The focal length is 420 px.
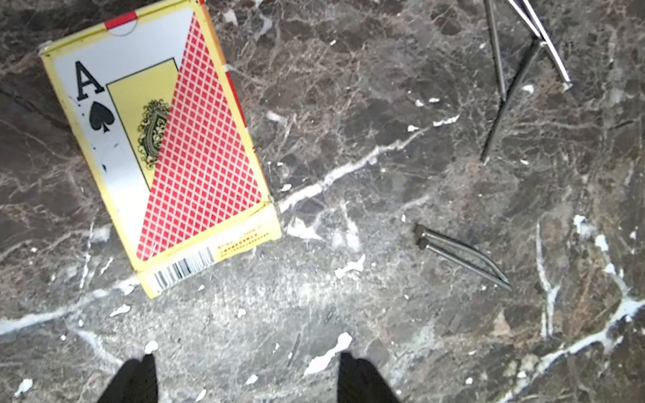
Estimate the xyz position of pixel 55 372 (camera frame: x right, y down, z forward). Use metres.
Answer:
(-0.119, 0.071, 0.180)

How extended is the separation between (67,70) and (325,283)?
0.511 ft

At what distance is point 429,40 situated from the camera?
0.749ft

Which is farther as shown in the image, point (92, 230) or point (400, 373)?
point (400, 373)

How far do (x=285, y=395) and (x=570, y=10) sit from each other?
0.857 ft

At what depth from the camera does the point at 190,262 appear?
177 mm

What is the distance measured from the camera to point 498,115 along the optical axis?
0.256 metres

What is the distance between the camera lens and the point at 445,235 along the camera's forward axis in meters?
0.255

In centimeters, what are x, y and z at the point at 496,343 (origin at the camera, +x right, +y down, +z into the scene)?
(10.0, 7.7, 28.9)

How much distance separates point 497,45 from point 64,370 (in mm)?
269

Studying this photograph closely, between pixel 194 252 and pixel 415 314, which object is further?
pixel 415 314

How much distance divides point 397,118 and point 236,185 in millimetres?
98

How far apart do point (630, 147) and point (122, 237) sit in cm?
31.4

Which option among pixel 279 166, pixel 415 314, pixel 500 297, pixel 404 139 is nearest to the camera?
pixel 279 166

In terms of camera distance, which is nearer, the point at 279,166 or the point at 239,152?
the point at 239,152

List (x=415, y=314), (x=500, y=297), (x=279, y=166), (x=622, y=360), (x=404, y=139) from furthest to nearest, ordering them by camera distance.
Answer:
(x=622, y=360) > (x=500, y=297) > (x=415, y=314) > (x=404, y=139) > (x=279, y=166)

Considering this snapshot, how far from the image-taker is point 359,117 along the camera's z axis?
0.220 m

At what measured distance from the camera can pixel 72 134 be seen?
0.162 m

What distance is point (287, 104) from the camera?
20.1 cm

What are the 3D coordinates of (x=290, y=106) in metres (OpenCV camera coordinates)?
(-0.016, -0.044, 0.202)

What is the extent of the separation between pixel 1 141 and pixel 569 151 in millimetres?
308

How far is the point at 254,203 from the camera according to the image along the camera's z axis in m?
0.184

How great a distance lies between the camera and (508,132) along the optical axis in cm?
26.2
